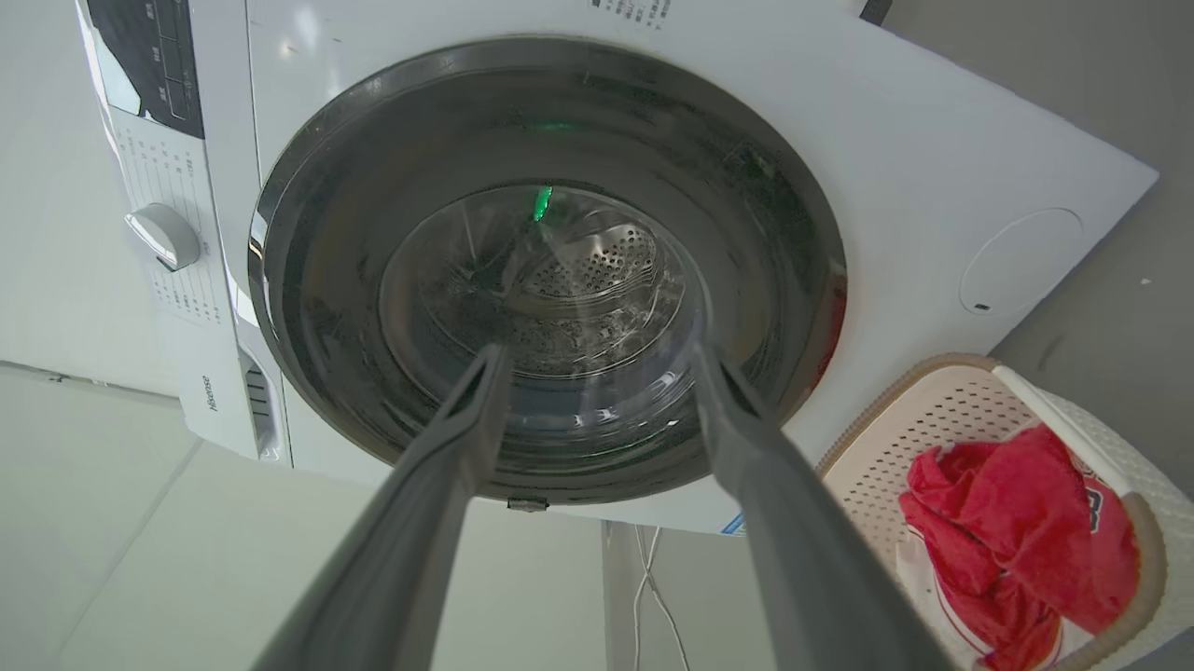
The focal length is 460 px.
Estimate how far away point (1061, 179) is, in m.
0.38
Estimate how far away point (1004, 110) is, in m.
0.34
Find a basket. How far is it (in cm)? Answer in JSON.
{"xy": [959, 402], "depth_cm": 42.7}
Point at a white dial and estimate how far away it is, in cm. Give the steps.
Location: (168, 239)
Edges: (148, 205), (179, 269)
Size in pixels = sqrt((179 - 148)**2 + (269 - 205)**2) = 71 px
Real size ~ 5.6 cm
Distance = focal length * real size / size in pixels = 460 * 5.6 / 71 = 36.3 cm
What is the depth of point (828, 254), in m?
0.35
